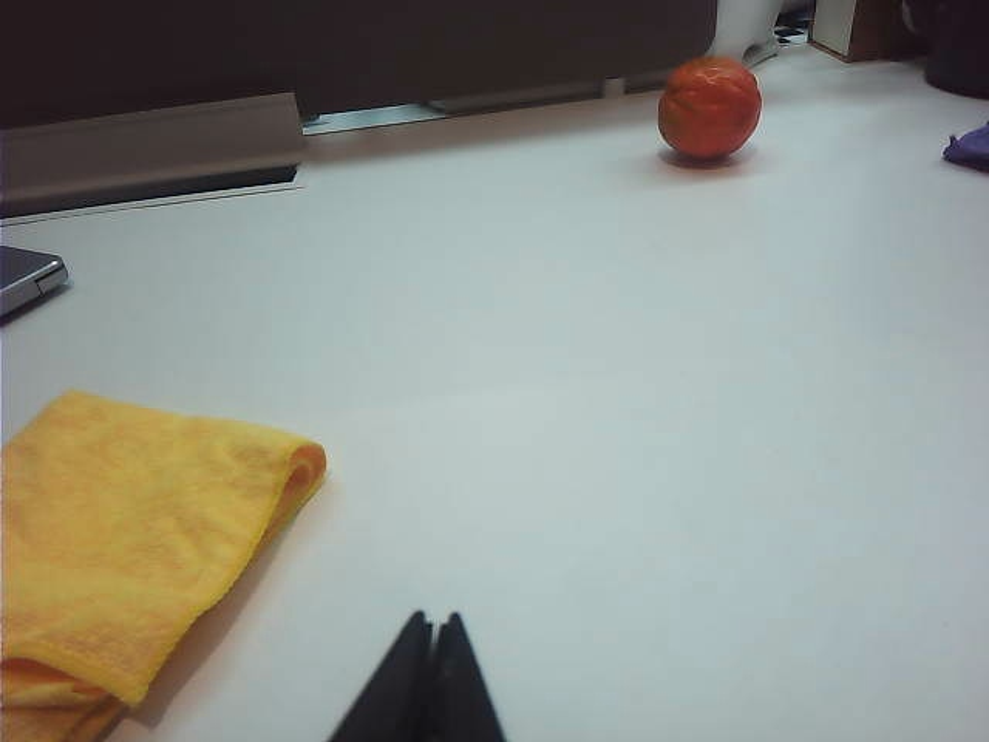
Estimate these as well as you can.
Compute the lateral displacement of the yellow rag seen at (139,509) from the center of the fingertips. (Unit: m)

Maybe 0.140 metres left.

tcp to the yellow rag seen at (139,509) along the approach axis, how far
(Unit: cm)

About 14.7 centimetres, forward only.

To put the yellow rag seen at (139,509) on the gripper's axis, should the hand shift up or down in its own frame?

Move the gripper down.

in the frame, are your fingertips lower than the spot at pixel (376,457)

Yes.

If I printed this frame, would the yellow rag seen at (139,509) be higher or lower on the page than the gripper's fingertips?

The yellow rag seen at (139,509) is higher in the frame.

